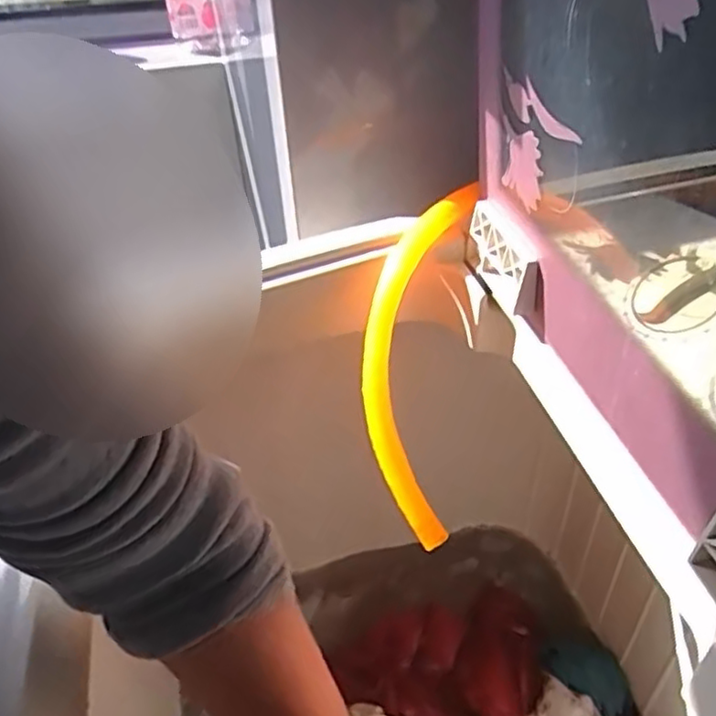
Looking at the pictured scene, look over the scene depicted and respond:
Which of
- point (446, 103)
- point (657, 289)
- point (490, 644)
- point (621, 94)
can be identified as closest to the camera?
point (621, 94)

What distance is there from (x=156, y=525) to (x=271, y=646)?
4.03 inches

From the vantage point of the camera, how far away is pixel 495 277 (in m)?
0.535

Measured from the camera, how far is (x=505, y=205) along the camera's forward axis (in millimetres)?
508

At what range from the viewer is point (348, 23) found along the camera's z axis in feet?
2.488

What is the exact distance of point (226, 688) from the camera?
37.7 centimetres

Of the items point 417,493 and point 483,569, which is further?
point 483,569

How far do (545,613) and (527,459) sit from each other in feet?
0.588

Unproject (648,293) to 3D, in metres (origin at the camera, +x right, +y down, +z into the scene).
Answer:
(0.192, -0.042, 0.440)

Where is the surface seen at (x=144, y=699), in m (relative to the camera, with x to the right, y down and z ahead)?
(-0.184, 0.297, 0.606)

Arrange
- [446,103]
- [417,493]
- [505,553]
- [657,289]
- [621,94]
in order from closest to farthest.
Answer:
[621,94], [657,289], [417,493], [446,103], [505,553]

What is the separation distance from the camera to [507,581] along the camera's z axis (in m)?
0.816

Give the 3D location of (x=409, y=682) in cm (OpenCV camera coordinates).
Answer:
(5.7, 35.5, 74.4)

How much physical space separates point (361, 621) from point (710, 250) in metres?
0.565

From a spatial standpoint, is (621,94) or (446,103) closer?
(621,94)

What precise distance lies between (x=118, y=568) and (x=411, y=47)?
557 millimetres

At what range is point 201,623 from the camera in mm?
352

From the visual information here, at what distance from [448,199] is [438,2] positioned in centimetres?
17.6

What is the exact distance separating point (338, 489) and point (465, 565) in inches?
9.30

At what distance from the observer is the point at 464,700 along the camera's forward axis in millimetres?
727

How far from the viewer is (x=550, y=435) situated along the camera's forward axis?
775 mm

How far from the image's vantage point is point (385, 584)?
82.4 cm

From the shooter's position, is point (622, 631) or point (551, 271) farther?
point (622, 631)
